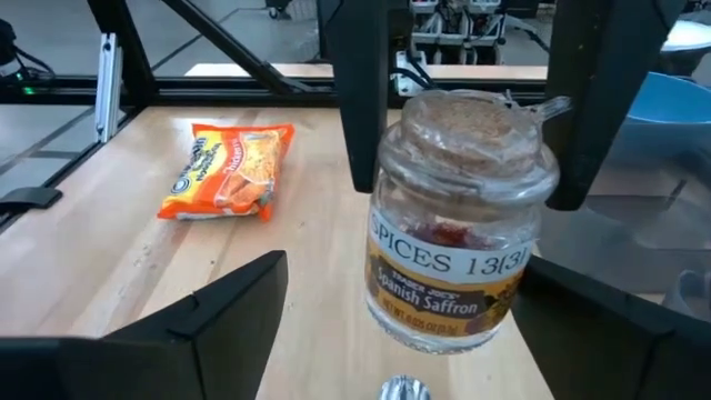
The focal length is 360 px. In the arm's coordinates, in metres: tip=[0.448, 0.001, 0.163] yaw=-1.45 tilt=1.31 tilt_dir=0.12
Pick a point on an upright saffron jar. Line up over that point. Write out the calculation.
Upright saffron jar: at (461, 222)
Spot straight below the gripper: (392, 262)
Error right in the image: about 0.011 m
Error up in the image: about -0.023 m, ignoring height (the point only appears above the landing spot because of the viewpoint)
Image right, in the arm's axes = (cos(yaw), sin(yaw)) = (cos(-1.45), sin(-1.45)) = (0.121, -0.993)
Image up, in the arm's axes = (-sin(yaw), cos(yaw)) = (0.993, 0.121)
Move = error right * image right + error up * image up = 0.011 * (0.121, -0.993) + (-0.023) * (0.993, 0.121) = (-0.022, -0.014) m
New position = tip + move = (0.448, 0.001) + (-0.022, -0.014) = (0.426, -0.013) m
Distance to move = sqrt((-0.022)^2 + (-0.014)^2) = 0.026 m
Lined up before moving (within 0.02 m)? 0.026 >= 0.02, so no
